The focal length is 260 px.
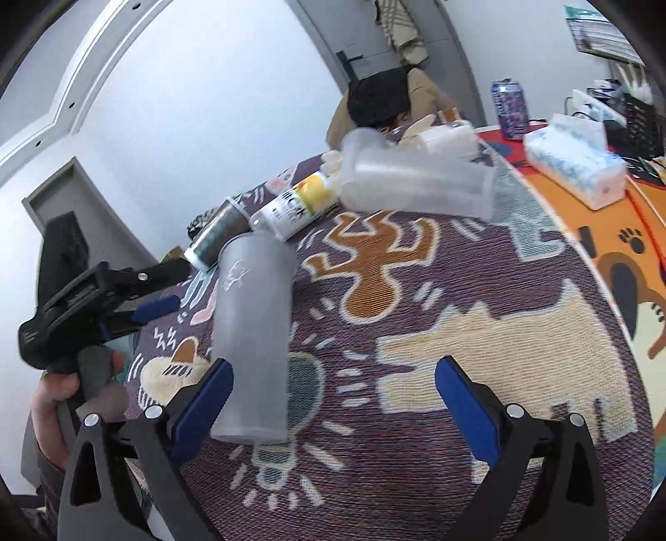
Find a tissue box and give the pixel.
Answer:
(575,167)

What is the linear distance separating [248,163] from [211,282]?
5.460 feet

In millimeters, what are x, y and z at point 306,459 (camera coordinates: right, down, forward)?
(-19, 128, 156)

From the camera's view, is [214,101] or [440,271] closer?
[440,271]

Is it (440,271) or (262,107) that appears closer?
(440,271)

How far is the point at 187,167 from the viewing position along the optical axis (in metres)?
1.734

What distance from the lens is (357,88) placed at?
2.630 feet

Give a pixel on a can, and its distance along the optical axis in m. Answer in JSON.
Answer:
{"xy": [510, 108], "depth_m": 0.277}

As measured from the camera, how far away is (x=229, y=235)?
437 mm

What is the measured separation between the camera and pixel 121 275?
0.122 meters

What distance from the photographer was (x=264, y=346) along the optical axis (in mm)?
186

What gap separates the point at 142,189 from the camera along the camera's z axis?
1.864 m

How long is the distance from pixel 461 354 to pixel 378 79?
1.011m

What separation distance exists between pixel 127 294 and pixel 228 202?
1.133ft

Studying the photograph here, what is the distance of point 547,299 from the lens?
0.144 metres

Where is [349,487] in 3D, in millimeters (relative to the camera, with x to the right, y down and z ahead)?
(11, 133, 129)

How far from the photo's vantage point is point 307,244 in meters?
0.353

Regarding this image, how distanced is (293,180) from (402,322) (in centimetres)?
45.5

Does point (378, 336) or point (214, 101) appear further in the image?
point (214, 101)

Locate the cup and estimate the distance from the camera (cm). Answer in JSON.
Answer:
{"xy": [254, 346], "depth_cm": 18.2}
